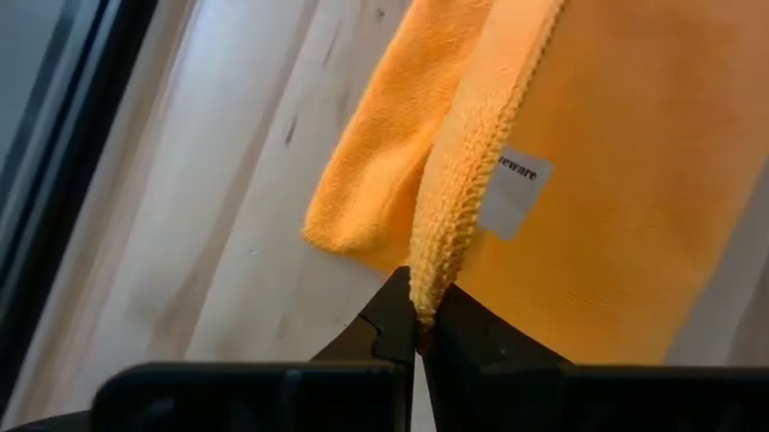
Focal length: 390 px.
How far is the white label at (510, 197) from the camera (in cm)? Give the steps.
Real span ≈ 3.7 cm
Endpoints: (495, 233), (529, 155)
Span in pixels = √((529 - 495)² + (233 - 155)²) = 85 px
Depth = focal length · real span / span in pixels = 390 · 3.7 / 85 = 17.0 cm
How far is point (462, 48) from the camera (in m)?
0.17
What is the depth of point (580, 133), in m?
0.17
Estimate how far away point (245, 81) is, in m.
0.20
